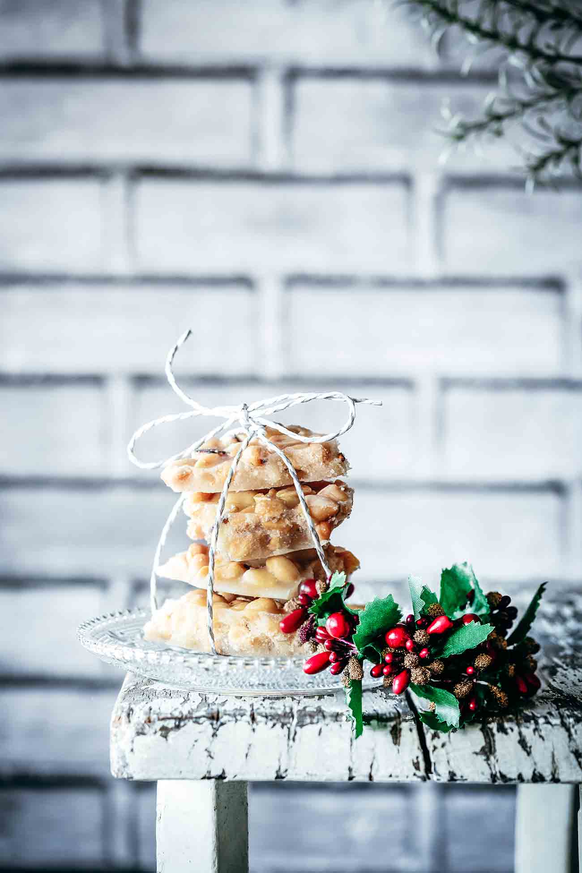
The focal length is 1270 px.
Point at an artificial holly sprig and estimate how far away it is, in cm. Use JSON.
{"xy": [422, 644], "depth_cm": 46.3}
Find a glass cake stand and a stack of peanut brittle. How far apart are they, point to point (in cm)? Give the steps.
Glass cake stand: at (194, 664), depth ≈ 47.3 cm
Stack of peanut brittle: at (253, 542), depth ≈ 50.3 cm
Gap across the image ≈ 4.8 cm
Depth gap = 50.3 - 47.3 = 3.0 cm
Total distance = sqrt(gap across the image^2 + depth gap^2) = sqrt(4.8^2 + 3.0^2) = 5.7 cm
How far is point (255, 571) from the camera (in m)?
0.51
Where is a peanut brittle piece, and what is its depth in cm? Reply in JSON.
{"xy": [257, 571], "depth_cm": 51.1}
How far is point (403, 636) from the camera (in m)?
0.47
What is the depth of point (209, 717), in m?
0.48
